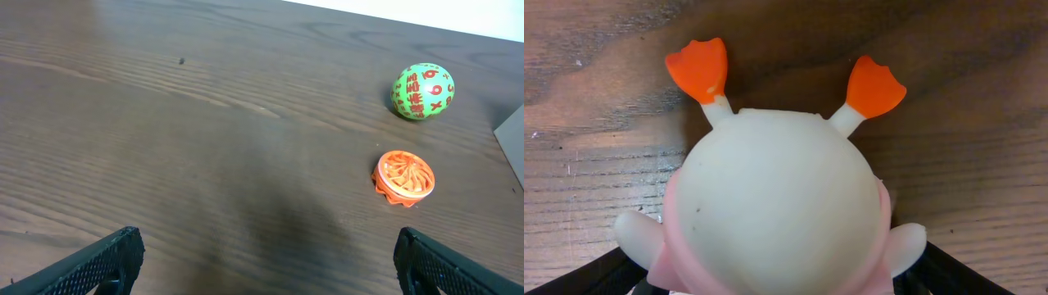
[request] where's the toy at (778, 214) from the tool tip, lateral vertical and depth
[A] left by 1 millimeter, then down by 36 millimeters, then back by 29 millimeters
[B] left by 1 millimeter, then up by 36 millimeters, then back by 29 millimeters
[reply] [B]
